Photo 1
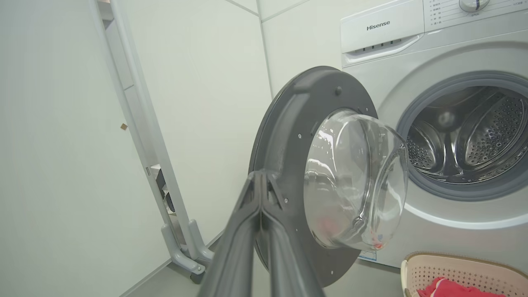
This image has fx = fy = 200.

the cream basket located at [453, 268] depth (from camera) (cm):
53
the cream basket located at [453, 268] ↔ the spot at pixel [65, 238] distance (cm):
116
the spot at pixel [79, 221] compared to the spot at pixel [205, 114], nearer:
spot at pixel [79, 221]
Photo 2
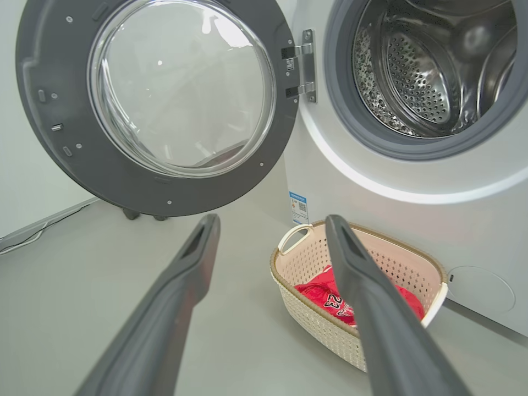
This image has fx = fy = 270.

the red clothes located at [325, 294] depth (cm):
49
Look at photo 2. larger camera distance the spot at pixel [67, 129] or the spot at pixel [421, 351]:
spot at pixel [67, 129]
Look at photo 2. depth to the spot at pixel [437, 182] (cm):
46
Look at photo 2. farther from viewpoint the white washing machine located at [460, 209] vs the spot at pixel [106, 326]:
spot at pixel [106, 326]
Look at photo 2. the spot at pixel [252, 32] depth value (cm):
46
